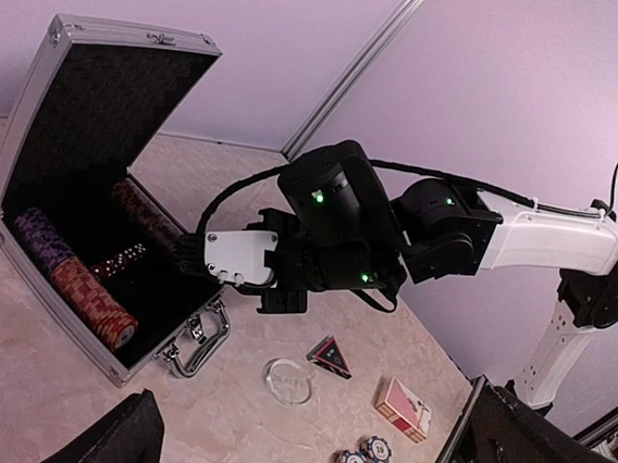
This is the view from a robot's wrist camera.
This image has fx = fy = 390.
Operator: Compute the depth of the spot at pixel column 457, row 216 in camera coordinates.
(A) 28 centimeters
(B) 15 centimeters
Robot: A
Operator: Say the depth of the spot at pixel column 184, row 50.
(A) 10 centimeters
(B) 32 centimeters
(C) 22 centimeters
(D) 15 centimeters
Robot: B
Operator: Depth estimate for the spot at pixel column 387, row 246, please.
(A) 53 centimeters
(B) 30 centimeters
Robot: B
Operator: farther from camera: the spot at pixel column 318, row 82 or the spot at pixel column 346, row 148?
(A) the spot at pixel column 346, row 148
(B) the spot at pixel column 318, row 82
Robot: B
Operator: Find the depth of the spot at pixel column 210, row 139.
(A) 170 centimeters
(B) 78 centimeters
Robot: B
